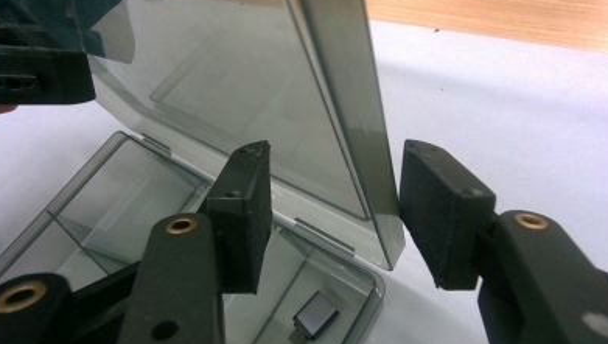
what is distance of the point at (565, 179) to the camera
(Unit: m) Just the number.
0.161
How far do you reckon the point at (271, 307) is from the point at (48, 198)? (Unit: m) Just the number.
0.224
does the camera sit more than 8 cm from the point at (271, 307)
yes
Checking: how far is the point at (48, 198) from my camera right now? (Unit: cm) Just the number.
27.8
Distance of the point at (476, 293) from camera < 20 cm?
yes
